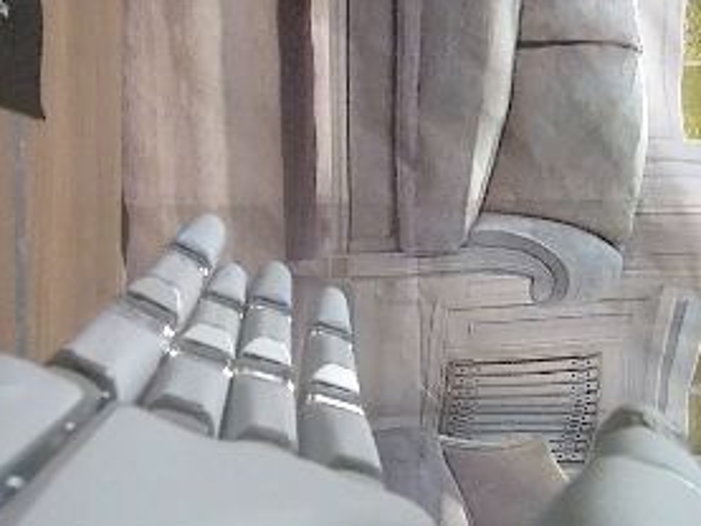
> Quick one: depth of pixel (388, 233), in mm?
about 610 millimetres
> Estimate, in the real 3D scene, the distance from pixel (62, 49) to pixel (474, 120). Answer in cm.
about 39.7 centimetres
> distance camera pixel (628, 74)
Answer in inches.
about 24.3 inches
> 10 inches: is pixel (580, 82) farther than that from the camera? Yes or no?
yes
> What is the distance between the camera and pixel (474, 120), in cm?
about 61.0 centimetres
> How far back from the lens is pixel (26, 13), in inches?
about 12.2 inches
